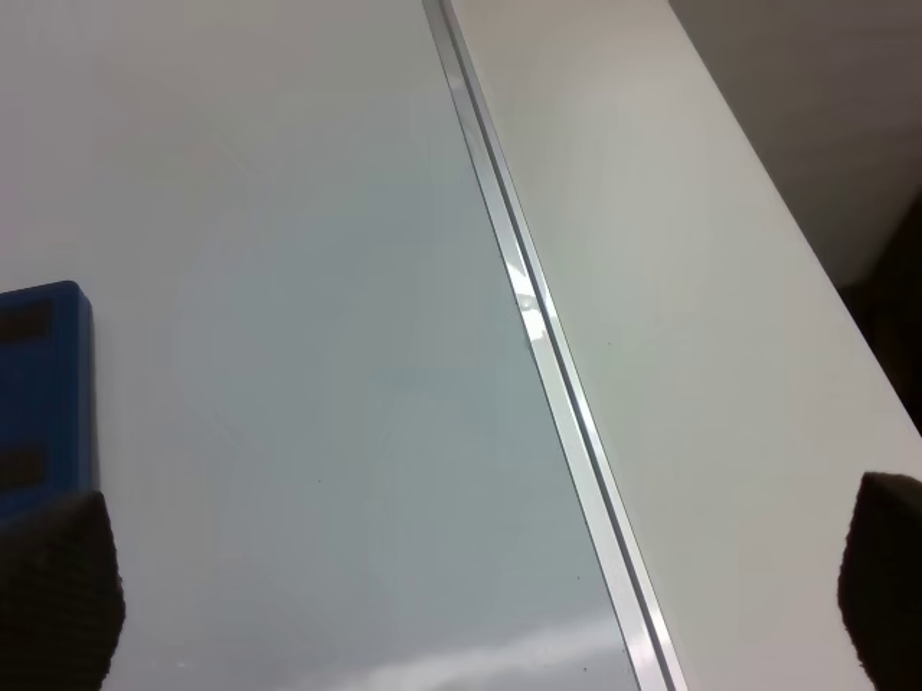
Along the gripper's pointing direction, the eraser at pixel (42, 380) lies ahead of the fingertips by 10in.
Relative to the gripper, the eraser at pixel (42, 380) is on the left.
